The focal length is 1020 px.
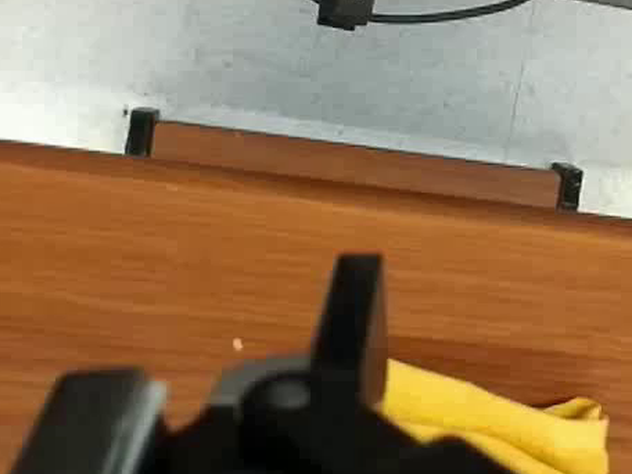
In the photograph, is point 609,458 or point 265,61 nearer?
point 609,458

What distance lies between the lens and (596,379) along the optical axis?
0.494 metres

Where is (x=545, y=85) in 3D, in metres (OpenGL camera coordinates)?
(0.282, 0.188, -1.224)

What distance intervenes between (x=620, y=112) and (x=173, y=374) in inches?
34.52

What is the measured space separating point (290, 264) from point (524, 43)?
812mm

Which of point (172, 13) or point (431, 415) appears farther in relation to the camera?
point (172, 13)

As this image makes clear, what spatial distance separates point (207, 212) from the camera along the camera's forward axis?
1.590 ft

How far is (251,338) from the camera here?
1.628 feet

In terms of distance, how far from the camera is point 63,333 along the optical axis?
1.637 feet

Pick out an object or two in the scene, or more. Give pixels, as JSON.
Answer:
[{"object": "towel", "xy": [503, 434]}]

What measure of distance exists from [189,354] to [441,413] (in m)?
0.122

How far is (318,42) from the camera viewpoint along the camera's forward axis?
4.002 feet

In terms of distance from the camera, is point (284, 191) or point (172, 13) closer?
point (284, 191)

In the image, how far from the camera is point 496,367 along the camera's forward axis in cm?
49.5

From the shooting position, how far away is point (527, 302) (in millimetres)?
486

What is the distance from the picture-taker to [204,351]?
1.639 ft

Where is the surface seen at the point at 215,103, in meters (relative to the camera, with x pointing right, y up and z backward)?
(-0.115, 0.160, -1.236)

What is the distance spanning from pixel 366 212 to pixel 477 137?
2.570ft
